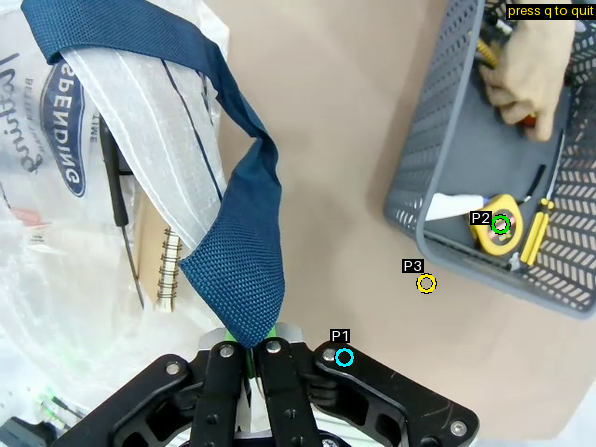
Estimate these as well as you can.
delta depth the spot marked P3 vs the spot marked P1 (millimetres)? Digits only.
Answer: 242
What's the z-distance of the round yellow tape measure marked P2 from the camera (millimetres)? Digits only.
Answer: 308
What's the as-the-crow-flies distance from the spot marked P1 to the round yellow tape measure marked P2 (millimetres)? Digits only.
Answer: 287
